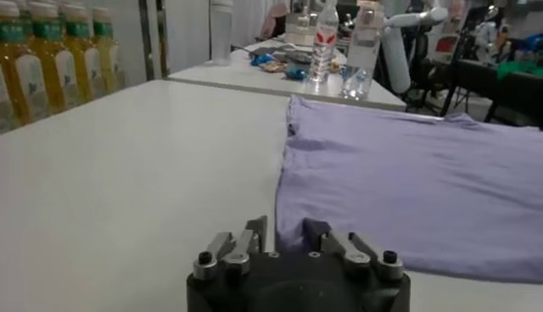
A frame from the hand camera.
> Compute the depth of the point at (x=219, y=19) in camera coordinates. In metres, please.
0.853 metres
